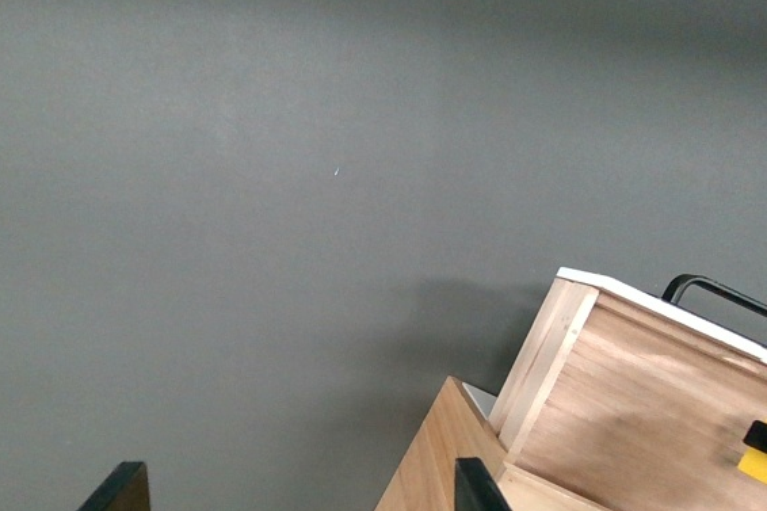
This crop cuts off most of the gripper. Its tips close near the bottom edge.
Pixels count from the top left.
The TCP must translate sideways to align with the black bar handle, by 0.28 metres right.
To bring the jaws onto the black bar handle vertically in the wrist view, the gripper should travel 0.05 metres up.
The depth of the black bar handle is 0.41 metres.
